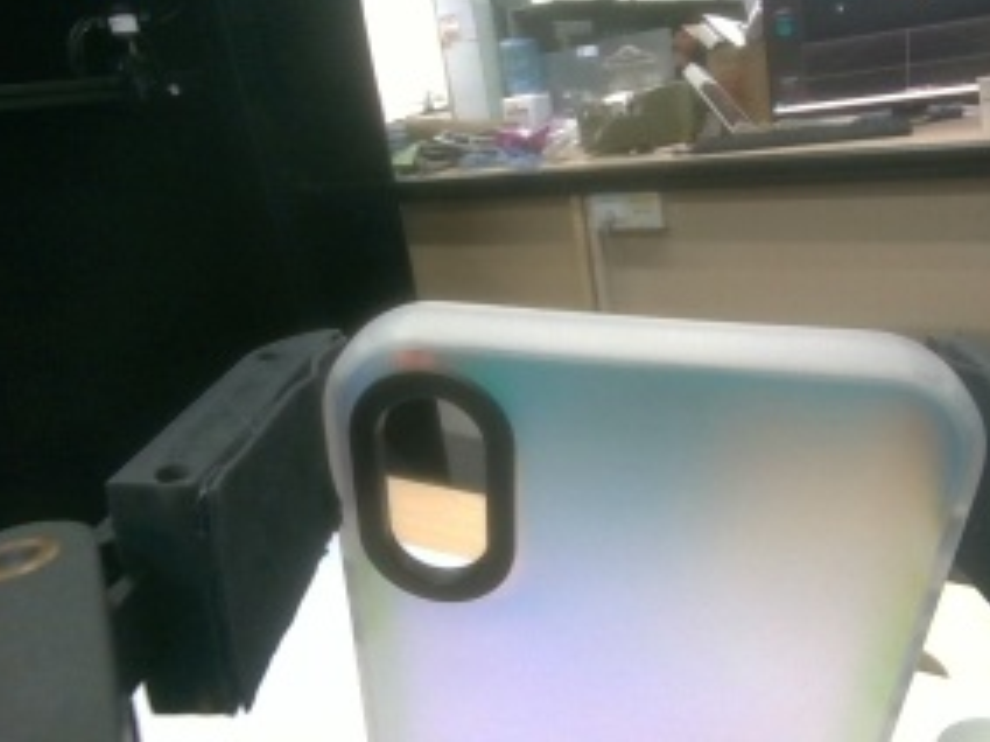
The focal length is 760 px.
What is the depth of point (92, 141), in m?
1.271
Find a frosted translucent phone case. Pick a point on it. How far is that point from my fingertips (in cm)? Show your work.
Where the fingertips would meet: pixel (619, 367), depth ~ 11.2 cm
Frosted translucent phone case: pixel (736, 463), depth ~ 8.0 cm
Ahead = object depth - fingertip depth = 8.0 - 11.2 = -3.2 cm
Right of the fingertips ~ 1.0 cm
Down from the fingertips ~ 0.8 cm
Total distance = sqrt(ahead**2 + right**2 + down**2) = sqrt((-3.2)**2 + 1.0**2 + 0.8**2) = 3.4 cm
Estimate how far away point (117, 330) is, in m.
1.310
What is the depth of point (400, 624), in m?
0.092
